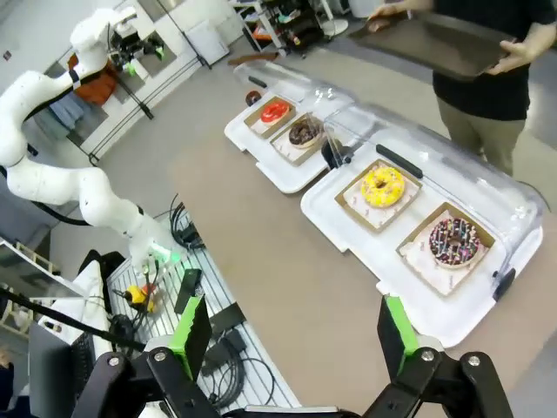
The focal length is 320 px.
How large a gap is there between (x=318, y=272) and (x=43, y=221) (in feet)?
15.379

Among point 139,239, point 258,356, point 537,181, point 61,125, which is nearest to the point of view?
point 258,356

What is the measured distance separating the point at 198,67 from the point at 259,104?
3.394 m

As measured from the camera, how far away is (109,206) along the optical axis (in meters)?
0.819

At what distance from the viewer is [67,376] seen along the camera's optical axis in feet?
2.804

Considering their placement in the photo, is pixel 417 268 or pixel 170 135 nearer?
pixel 417 268

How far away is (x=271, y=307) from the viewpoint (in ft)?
2.077

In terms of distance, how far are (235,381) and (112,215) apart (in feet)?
1.903

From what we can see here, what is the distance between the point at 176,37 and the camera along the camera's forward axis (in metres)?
3.362

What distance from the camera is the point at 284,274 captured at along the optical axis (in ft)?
2.183

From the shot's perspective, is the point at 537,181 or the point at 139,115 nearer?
the point at 537,181

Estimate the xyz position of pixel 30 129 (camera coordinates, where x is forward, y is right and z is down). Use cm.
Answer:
(287.1, -302.2, -105.4)

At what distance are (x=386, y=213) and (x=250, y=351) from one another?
0.474m

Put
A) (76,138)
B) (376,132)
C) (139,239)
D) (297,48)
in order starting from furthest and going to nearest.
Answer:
(76,138) → (297,48) → (139,239) → (376,132)

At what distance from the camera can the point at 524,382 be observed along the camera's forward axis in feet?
1.234

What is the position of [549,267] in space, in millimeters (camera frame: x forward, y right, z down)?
(410, 485, 92)

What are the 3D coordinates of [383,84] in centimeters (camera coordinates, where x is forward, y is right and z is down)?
(216.5, 79.0, -99.5)

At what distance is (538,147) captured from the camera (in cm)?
134.6

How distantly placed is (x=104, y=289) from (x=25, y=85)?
2.713ft

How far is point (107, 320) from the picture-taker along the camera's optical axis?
0.985 meters

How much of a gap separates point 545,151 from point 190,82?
3.894 metres

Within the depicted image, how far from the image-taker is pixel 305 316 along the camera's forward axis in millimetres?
591

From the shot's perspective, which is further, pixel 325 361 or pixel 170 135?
pixel 170 135
